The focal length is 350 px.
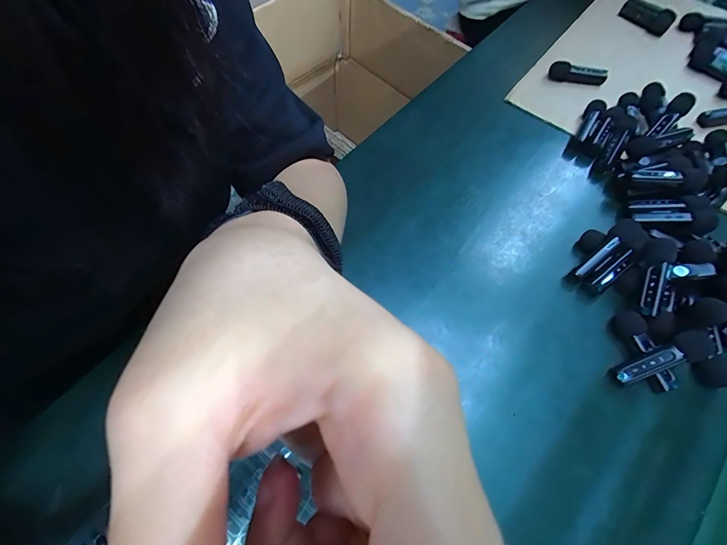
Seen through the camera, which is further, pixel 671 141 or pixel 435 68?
pixel 435 68

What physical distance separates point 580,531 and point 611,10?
664mm

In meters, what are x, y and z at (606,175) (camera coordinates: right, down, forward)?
(0.257, -0.102, 0.368)

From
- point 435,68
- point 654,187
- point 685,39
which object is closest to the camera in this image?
point 654,187

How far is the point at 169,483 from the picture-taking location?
0.054 metres

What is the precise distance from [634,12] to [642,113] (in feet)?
0.675

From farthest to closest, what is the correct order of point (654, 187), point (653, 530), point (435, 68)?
point (435, 68) → point (654, 187) → point (653, 530)

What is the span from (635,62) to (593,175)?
31.5cm

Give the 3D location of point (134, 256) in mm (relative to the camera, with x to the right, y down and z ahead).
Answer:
(-176, -13, 268)

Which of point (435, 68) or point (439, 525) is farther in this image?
point (435, 68)

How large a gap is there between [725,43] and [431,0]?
1.637m

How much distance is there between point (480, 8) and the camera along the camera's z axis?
75.9 centimetres

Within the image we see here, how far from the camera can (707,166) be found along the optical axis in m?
0.341

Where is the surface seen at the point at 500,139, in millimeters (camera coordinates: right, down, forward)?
(163, -158, 414)

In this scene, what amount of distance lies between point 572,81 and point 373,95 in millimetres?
491

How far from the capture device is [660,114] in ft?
1.208

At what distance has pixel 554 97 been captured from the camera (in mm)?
432

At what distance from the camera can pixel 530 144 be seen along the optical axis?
1.311ft

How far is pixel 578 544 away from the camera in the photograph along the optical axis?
236 mm

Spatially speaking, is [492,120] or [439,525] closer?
[439,525]

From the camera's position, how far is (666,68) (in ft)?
1.623

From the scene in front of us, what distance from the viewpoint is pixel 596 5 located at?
21.79 inches

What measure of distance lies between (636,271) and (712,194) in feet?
0.386
